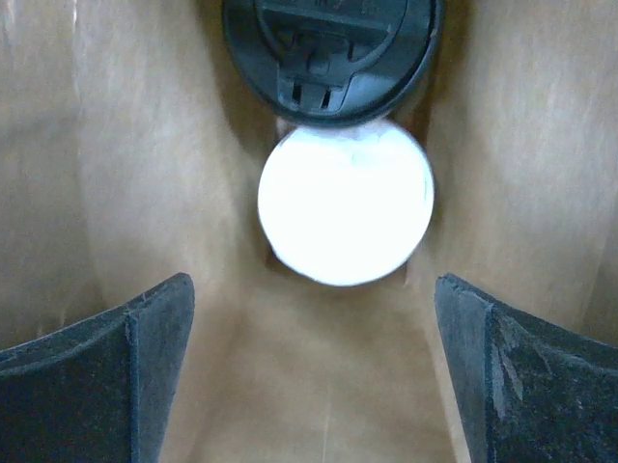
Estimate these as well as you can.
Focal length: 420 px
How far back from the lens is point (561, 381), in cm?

7.1

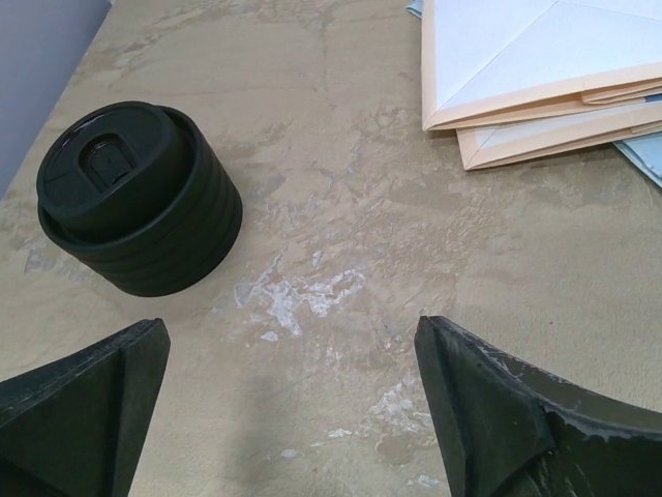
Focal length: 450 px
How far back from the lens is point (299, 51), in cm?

32.4

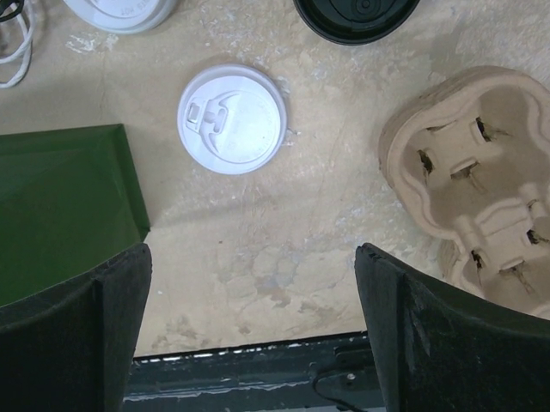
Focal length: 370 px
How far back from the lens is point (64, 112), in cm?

32.1

